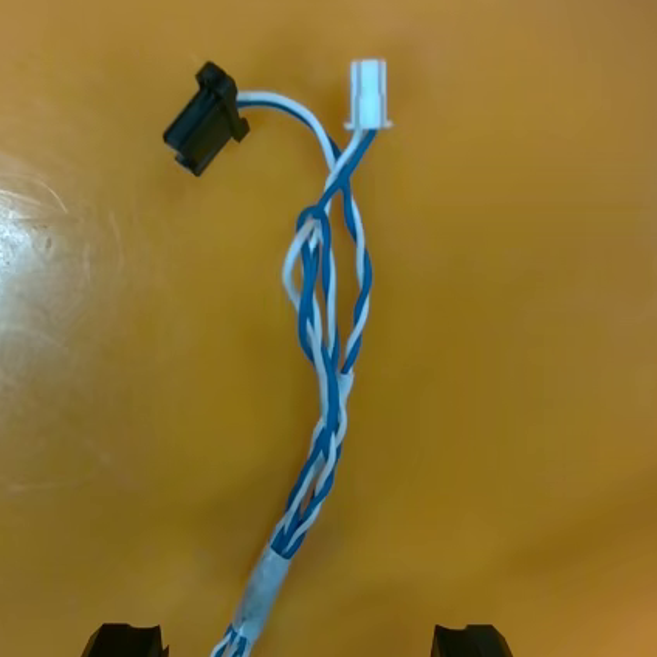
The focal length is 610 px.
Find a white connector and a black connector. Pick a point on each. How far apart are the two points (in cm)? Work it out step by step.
White connector: pixel (369, 92), depth ≈ 7.7 cm
Black connector: pixel (202, 118), depth ≈ 7.3 cm
Gap across the image ≈ 2.1 cm
Depth gap = 7.7 - 7.3 = 0.4 cm
Straight-line distance = sqrt(gap across the image^2 + depth gap^2) = sqrt(2.1^2 + 0.4^2) = 2.1 cm
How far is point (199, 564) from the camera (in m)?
0.12
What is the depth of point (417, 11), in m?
0.08
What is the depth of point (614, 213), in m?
0.09
